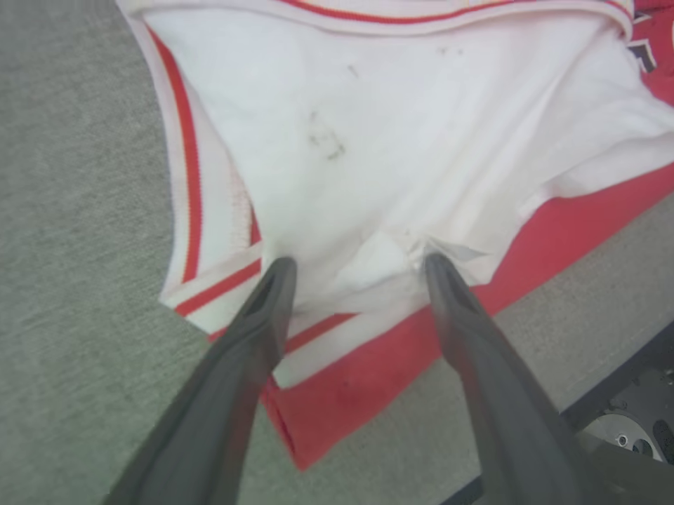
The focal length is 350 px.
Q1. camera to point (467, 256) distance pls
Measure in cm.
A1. 11.0 cm

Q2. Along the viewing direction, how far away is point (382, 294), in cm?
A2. 10.8 cm

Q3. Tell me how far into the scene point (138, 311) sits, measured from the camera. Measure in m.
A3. 0.106 m

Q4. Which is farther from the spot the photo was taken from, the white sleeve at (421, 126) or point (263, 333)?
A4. The white sleeve at (421, 126)

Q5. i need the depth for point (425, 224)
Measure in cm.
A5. 10.7 cm

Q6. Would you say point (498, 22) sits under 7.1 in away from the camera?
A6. Yep

